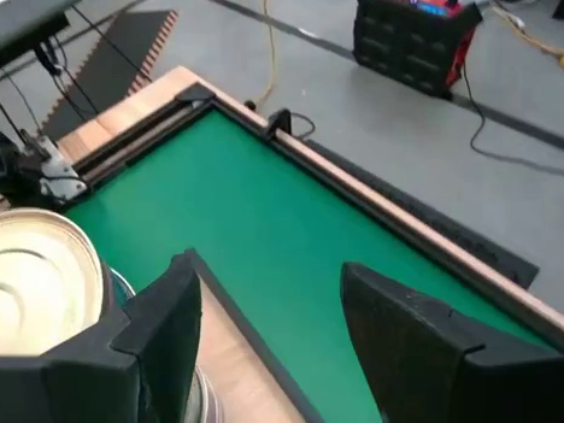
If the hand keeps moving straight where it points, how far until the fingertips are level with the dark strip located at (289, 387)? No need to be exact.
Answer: around 5 in
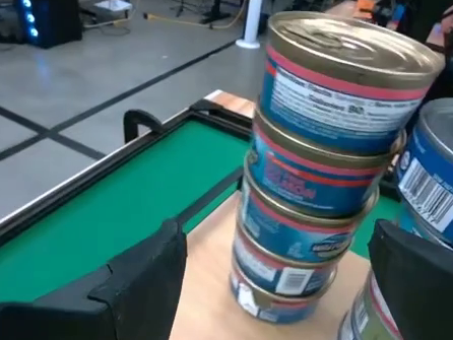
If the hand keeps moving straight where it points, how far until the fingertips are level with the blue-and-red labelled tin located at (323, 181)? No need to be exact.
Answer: around 2 in
